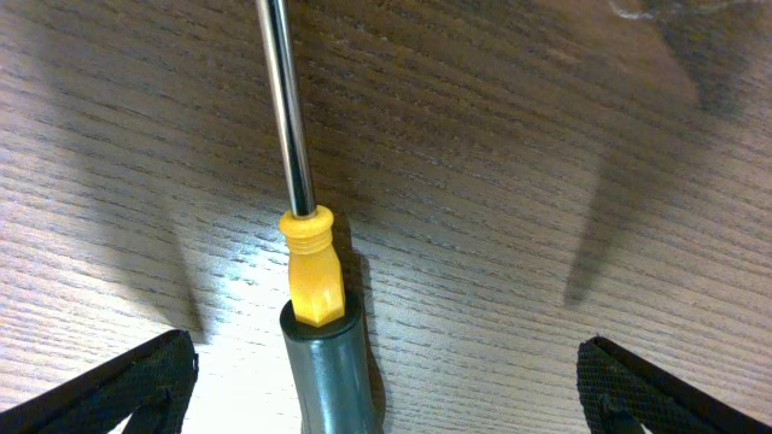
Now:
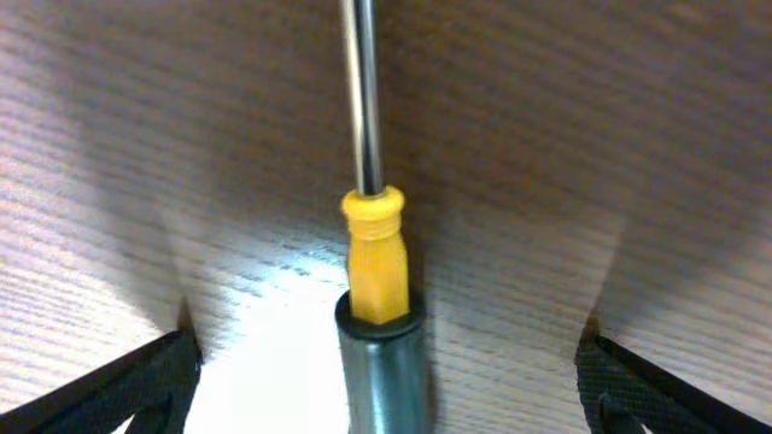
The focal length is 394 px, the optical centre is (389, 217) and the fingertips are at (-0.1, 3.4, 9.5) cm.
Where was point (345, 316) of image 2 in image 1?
[288, 321]
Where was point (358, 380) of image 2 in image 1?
[304, 377]
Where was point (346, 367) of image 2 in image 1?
[293, 365]
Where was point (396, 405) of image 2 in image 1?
[340, 397]
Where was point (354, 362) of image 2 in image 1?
[299, 361]
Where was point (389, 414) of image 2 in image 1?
[334, 405]
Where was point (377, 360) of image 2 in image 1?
[320, 357]
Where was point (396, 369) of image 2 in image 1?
[337, 364]
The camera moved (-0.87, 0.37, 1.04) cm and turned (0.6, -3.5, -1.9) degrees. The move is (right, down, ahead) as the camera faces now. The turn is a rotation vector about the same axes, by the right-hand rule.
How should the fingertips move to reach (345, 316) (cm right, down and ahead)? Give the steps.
Match in image 1: (288, 321)
Lens distortion: small
Without the rotation = (288, 321) rotated by (-0.6, 3.5, 1.9) degrees = (310, 321)
Disparity in x = 310 - 345 = -35 px
Pixels from centre = 310 - 389 = -79 px
Depth = (focal length · move right - pixels from centre · move ahead) / disparity = (394 · (-0.87) - (-79) · 1.04) / (-35) = (-342.78 - (-82.16)) / (-35) = -260.62 / (-35) = 7.4 cm
Right of the camera = (x - centre x) · depth / focal length = (345 - 389) · 7.4 / 394 = -0.8 cm
Down from the camera = (y - centre y) · depth / focal length = (316 - 217) · 7.4 / 394 = 1.9 cm
Offset = (right, down, depth) - fingertips = (-0.8, 1.9, 7.4) - (-0.1, 3.4, 9.5) = (-0.7, -1.5, -2.1) cm
Is that point where the fingertips would close? no
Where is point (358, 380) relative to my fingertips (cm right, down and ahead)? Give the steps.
Match in image 1: (304, 377)
Lens distortion: small
Without the rotation = (304, 377) rotated by (-0.6, 3.5, 1.9) degrees = (323, 377)
Disparity in x = 323 - 358 = -35 px
Pixels from centre = 323 - 389 = -66 px
Depth = (focal length · move right - pixels from centre · move ahead) / disparity = (394 · (-0.87) - (-66) · 1.04) / (-35) = (-342.78 - (-68.64)) / (-35) = -274.14 / (-35) = 7.8 cm
Right of the camera = (x - centre x) · depth / focal length = (358 - 389) · 7.8 / 394 = -0.6 cm
Down from the camera = (y - centre y) · depth / focal length = (380 - 217) · 7.8 / 394 = 3.2 cm
Offset = (right, down, depth) - fingertips = (-0.6, 3.2, 7.8) - (-0.1, 3.4, 9.5) = (-0.5, -0.2, -1.7) cm
Is that point where the fingertips would close? yes
